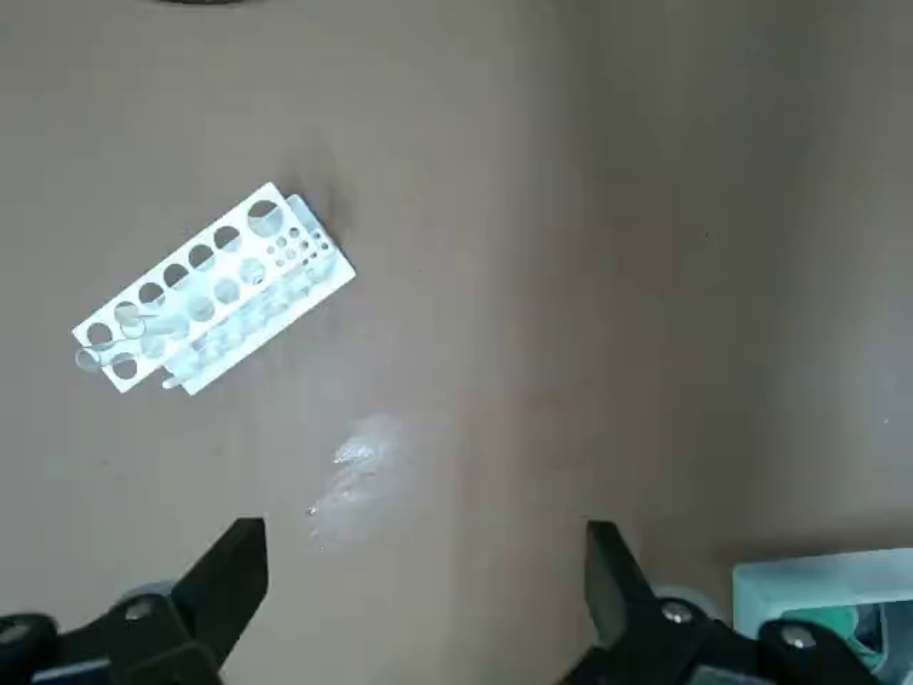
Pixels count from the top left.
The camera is 57.7cm above the table.
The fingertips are 43.1cm off the table.
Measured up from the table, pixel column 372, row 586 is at 0.0cm.
